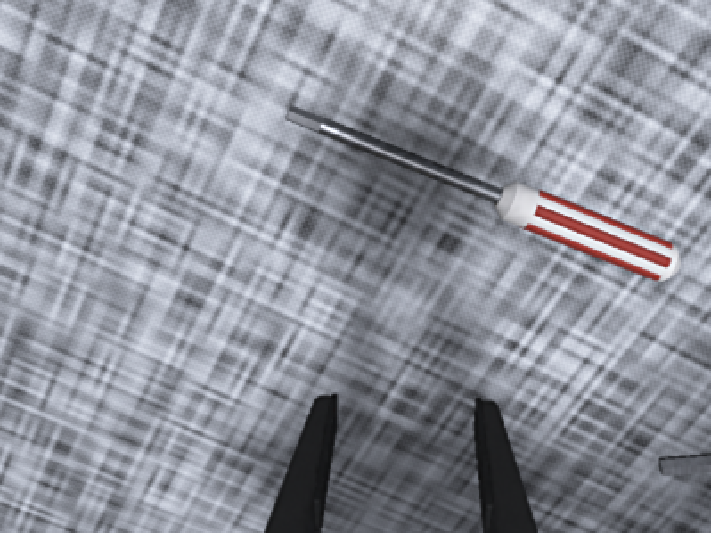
**What's the range from the camera to the screwdriver seen at (524,205)?
1: 74 mm
2: 204 mm
3: 123 mm
4: 339 mm**
2

**What's the 3D distance pixel (266,503) to the screwdriver seen at (524,205)?
1: 270 mm
2: 156 mm**
2

**how far is pixel (392,211) from pixel (669,403) in real life
1: 69 mm
2: 118 mm
3: 202 mm**
2

**At what distance from the camera does pixel (266,503) appear?
1: 503 mm
2: 162 mm
3: 285 mm**
3

